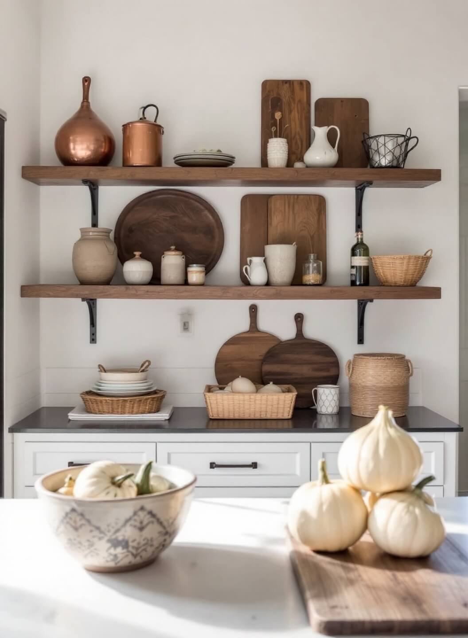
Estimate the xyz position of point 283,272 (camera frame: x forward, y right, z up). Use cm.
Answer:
(291, 21, 19)

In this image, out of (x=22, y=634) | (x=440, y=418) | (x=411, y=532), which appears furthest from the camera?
(x=440, y=418)

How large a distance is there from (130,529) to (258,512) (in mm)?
437

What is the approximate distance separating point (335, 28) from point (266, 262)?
3.60 ft

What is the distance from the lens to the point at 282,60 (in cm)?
311

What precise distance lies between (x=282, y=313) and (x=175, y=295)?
22.3 inches

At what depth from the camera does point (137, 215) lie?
3.12 meters

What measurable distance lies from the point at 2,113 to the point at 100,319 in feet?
3.19

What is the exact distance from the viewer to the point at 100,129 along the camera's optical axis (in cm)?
289

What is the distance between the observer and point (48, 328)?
314cm

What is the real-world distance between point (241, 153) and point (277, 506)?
2.00 metres

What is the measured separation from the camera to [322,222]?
3.13 m

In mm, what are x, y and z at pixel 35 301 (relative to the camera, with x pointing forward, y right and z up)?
(3080, -865, 78)

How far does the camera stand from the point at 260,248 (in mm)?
3143

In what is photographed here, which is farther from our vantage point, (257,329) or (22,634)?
(257,329)

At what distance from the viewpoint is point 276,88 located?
3.10 meters

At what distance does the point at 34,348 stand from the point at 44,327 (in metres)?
0.14

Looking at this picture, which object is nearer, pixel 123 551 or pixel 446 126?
pixel 123 551

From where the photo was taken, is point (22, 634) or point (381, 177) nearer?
point (22, 634)

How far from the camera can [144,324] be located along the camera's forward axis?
315 cm

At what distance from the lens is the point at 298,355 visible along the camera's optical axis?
314 cm

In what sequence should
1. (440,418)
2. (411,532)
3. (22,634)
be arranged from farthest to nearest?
(440,418) → (411,532) → (22,634)

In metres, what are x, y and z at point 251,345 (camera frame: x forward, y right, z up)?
(3.15, 0.08, -0.12)
